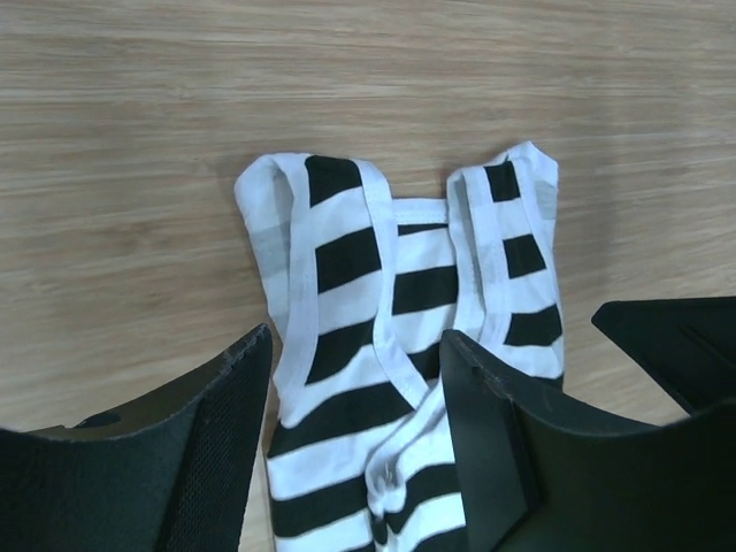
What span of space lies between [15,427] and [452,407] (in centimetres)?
15.7

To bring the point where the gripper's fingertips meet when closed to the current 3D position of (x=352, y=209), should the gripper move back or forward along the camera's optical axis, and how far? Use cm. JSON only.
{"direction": "forward", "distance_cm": 4.5}

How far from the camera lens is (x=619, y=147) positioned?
26.9 cm

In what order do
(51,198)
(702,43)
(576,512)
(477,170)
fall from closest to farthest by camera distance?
(576,512), (51,198), (477,170), (702,43)

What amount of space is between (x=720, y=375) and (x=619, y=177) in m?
0.141

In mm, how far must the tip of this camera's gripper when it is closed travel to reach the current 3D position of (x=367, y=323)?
51

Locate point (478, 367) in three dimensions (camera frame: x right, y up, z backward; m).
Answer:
(0.025, -0.020, -0.104)

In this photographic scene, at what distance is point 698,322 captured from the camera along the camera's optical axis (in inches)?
7.04

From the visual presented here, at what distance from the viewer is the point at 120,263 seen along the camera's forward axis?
17.1 centimetres

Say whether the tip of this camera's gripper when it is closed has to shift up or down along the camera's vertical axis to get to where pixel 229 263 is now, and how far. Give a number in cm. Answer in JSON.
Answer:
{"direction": "up", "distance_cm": 2.4}

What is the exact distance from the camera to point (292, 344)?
0.183m

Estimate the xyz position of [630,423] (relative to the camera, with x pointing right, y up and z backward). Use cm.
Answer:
(3.8, -2.1, -6.6)

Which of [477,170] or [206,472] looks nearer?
[206,472]

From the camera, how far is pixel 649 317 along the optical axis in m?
0.193

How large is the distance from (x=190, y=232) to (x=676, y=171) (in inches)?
11.78

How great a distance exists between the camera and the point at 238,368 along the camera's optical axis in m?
0.106

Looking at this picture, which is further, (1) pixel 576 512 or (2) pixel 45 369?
(2) pixel 45 369

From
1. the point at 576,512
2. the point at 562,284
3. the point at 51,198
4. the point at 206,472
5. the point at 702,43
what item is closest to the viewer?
the point at 576,512

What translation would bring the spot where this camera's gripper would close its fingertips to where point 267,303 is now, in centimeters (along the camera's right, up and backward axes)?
(-4.0, 0.8, -4.5)

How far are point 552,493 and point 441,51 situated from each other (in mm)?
208

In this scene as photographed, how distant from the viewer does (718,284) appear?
32.0 centimetres

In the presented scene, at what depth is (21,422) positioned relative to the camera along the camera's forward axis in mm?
163

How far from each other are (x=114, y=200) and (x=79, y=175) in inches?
0.55

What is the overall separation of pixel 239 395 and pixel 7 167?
0.125 meters

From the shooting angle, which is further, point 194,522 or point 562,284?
point 562,284

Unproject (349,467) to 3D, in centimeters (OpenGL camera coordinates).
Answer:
(-0.9, -8.7, -20.8)

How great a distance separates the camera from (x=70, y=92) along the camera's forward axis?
0.160m
